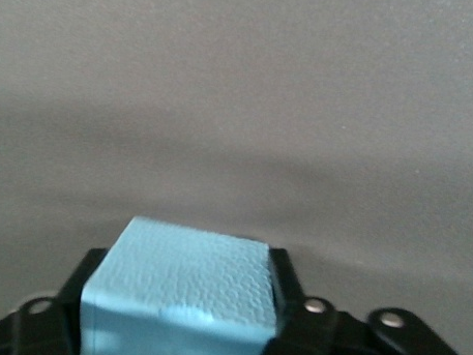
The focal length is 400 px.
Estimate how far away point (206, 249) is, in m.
0.148
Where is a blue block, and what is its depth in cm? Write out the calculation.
Position in the image: (178, 304)
Edges: (82, 297), (271, 297)
Span in the image = 271 − 82 = 189 px
True span ≈ 5.8 cm
Depth = focal length × true span ÷ span in the image = 400 × 5.8 ÷ 189 = 12.3 cm
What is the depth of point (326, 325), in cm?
10.4
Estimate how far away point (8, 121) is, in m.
0.168
